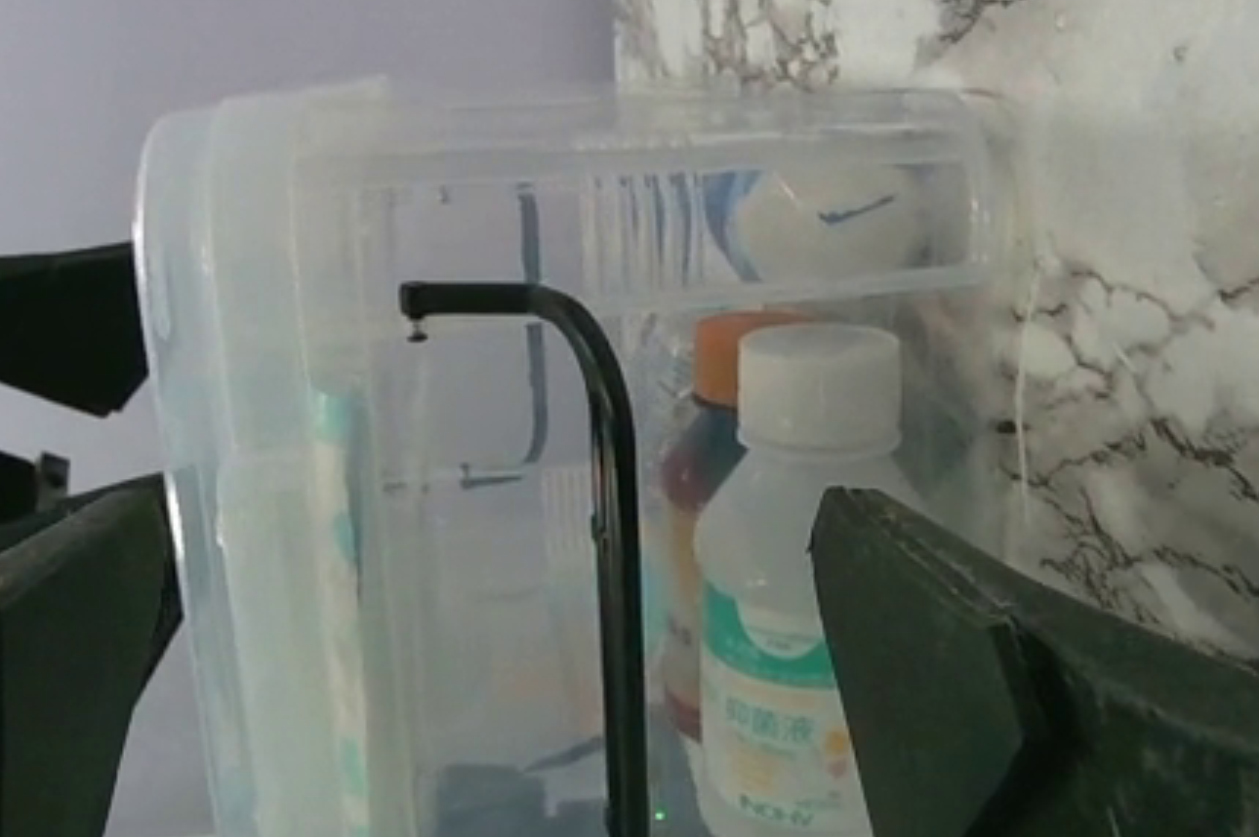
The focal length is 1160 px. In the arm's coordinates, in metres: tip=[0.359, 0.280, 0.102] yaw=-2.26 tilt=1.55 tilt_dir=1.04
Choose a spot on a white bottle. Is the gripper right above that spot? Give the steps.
White bottle: pixel (821, 381)
Where the gripper would land: (1140, 475)
Error right in the picture ≈ -0.036 m
Error up in the picture ≈ -0.038 m, after correcting for the viewing angle (in raw pixels, the point is above the landing spot)
Picture right, in the arm's axes = (cos(yaw), sin(yaw)) = (cos(-2.26), sin(-2.26)) = (-0.636, -0.772)
Picture up, in the arm's axes = (-sin(yaw), cos(yaw)) = (0.772, -0.636)
Move = error right × picture right + error up × picture up = -0.036 × (-0.636, -0.772) + (-0.038) × (0.772, -0.636) = (-0.006, 0.052) m
New position = tip + move = (0.359, 0.280) + (-0.006, 0.052) = (0.353, 0.332) m
Length of the move = √((-0.006)² + 0.052²) = 0.052 m
Lined up (within 0.02 m)? 0.052 ≥ 0.02, so no
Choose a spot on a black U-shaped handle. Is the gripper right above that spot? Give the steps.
Black U-shaped handle: pixel (426, 299)
Where the gripper would land: (1140, 475)
Error right in the picture ≈ -0.034 m
Error up in the picture ≈ -0.006 m, after correcting for the viewing angle (in raw pixels, the point is above the landing spot)
Picture right, in the arm's axes = (cos(yaw), sin(yaw)) = (cos(-2.26), sin(-2.26)) = (-0.636, -0.772)
Picture up, in the arm's axes = (-sin(yaw), cos(yaw)) = (0.772, -0.636)
Move = error right × picture right + error up × picture up = -0.034 × (-0.636, -0.772) + (-0.006) × (0.772, -0.636) = (0.017, 0.030) m
New position = tip + move = (0.359, 0.280) + (0.017, 0.030) = (0.376, 0.310) m
Length of the move = √(0.017² + 0.030²) = 0.034 m
Lined up (within 0.02 m)? 0.034 ≥ 0.02, so no
